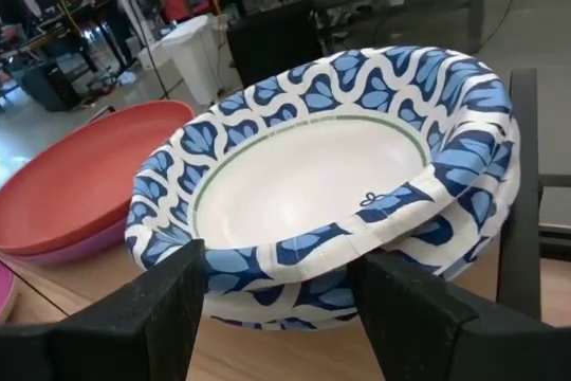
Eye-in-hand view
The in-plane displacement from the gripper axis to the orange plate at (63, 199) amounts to 18.6 cm left and 6.4 cm down.
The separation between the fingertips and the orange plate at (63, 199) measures 28.4 cm.
